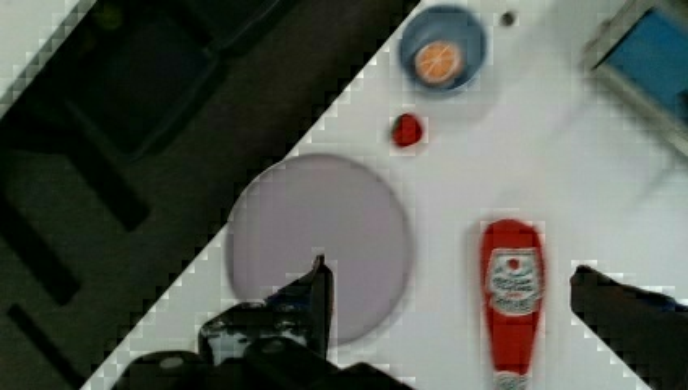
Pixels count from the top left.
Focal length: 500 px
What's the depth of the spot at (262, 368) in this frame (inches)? That's 3.8 inches.
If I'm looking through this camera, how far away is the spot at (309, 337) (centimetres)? I'd say 11.3 centimetres.
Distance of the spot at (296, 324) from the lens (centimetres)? Somewhere near 11.5 centimetres.
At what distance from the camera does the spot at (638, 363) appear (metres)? 0.133 metres, roughly.
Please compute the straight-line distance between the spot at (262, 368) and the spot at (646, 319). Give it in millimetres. Best guess: 99 millimetres.
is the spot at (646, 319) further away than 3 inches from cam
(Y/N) Y
